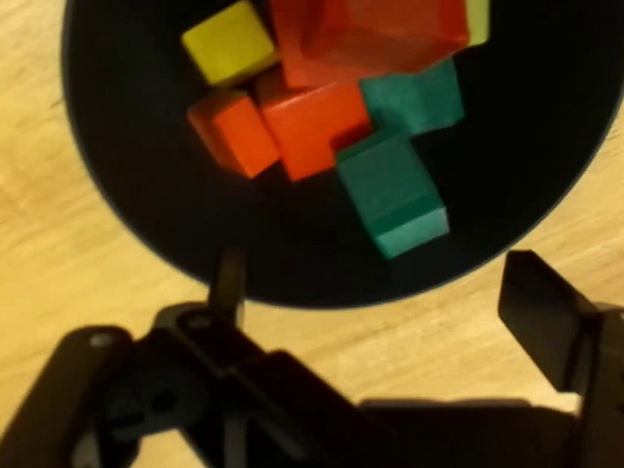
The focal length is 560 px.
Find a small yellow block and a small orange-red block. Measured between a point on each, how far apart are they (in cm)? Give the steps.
Small yellow block: at (230, 44), depth ≈ 20.0 cm
Small orange-red block: at (239, 134), depth ≈ 20.3 cm
Difference across the image ≈ 3.2 cm
Depth difference = 20.3 - 20.0 = 0.3 cm
Distance = √(difference across the image² + depth difference²) = √(3.2² + 0.3²) = 3.2 cm
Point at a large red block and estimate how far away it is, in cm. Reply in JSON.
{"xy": [391, 8], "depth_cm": 15.0}
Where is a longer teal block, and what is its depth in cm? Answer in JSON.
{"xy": [391, 188], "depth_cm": 20.4}
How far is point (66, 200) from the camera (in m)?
0.258
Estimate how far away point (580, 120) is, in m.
0.188
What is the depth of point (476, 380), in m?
0.359
